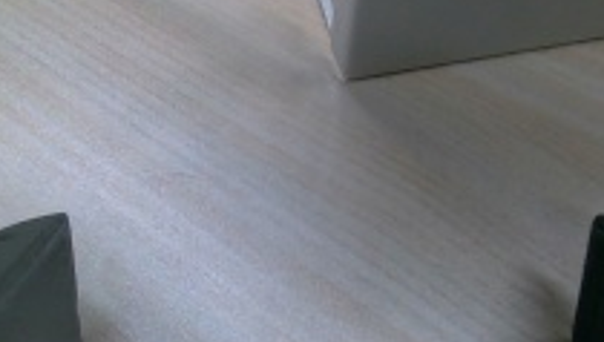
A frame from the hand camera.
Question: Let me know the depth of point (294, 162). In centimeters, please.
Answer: approximately 12.0 cm

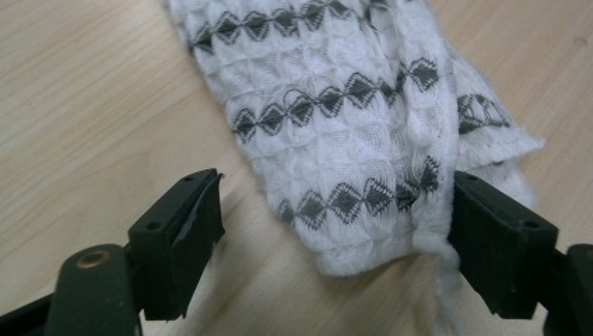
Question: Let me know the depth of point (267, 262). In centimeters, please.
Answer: approximately 10.6 cm

